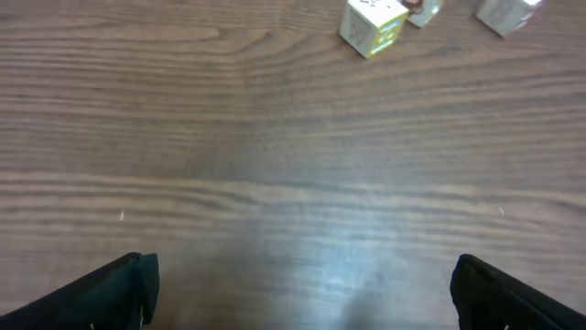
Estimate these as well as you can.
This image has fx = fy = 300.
(1) Compute the x-y correction (end-effector frame, no approach) needed to point the gripper at the white cube at (x=505, y=14). Measure in inches.
Solution: 6.4 in right and 3.0 in up
(2) The white cube at (x=505, y=14): how far in front of the fingers, along the direction the hand points in inches?
Solution: 7.3 in
